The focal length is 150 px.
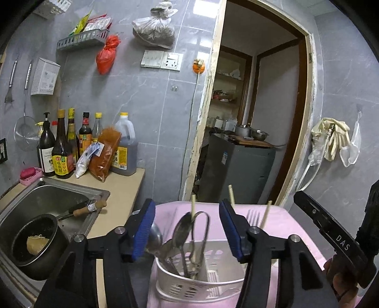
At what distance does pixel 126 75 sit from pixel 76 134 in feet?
1.198

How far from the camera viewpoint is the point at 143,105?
0.564 metres

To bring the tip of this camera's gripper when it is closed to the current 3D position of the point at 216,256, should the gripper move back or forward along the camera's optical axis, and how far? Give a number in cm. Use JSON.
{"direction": "forward", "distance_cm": 8.6}

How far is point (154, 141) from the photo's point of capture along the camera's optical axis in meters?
0.628

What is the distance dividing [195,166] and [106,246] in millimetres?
656

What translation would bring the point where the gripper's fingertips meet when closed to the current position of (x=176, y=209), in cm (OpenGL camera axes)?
(-2.7, -8.5, -25.1)

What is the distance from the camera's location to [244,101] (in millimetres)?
1742

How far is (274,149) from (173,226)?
47.50 inches

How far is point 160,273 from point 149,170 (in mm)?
552

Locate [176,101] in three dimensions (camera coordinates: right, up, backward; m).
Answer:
(-0.044, 0.271, -0.576)

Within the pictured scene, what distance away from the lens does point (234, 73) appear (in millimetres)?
1645

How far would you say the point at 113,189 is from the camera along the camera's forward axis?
1.499 ft

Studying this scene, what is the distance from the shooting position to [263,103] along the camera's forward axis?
1.422m

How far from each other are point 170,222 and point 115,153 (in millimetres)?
351

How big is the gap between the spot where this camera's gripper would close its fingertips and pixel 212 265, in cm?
19.2

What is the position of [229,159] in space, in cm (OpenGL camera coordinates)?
(33.3, 5.1, -112.4)

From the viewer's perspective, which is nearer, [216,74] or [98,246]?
[98,246]

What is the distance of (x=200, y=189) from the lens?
5.601ft

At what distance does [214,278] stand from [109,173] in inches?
20.94

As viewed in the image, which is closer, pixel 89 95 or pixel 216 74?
pixel 89 95

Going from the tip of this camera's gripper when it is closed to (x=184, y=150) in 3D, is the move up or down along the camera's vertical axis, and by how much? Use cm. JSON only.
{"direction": "up", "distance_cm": 10.3}

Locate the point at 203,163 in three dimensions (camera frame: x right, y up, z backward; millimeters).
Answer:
(194, 17, -1686)

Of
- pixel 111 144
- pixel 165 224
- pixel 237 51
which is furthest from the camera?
pixel 237 51

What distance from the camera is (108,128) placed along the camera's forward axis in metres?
0.523

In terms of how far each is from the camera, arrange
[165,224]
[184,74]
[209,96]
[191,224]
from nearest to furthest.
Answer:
[191,224] → [165,224] → [184,74] → [209,96]

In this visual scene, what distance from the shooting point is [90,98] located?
0.512m
